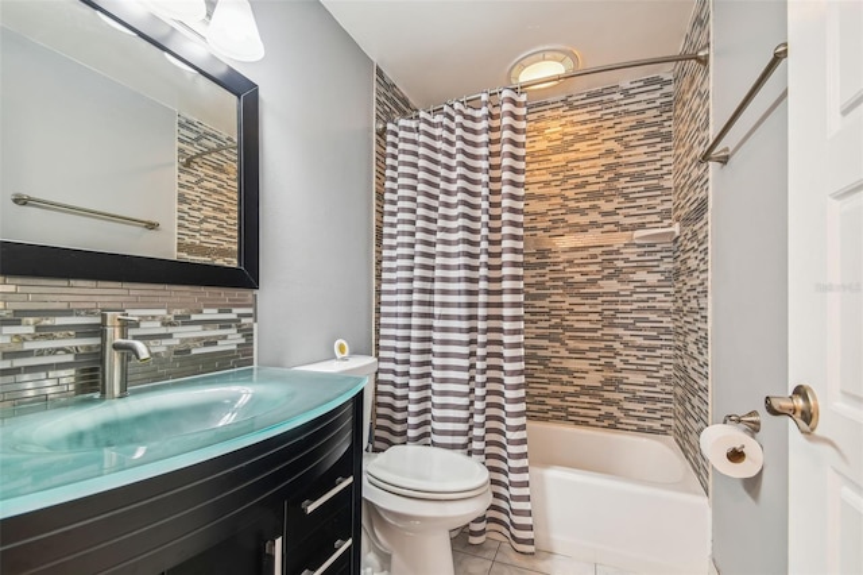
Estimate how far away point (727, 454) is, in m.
1.042
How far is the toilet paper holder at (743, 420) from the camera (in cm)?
103.7
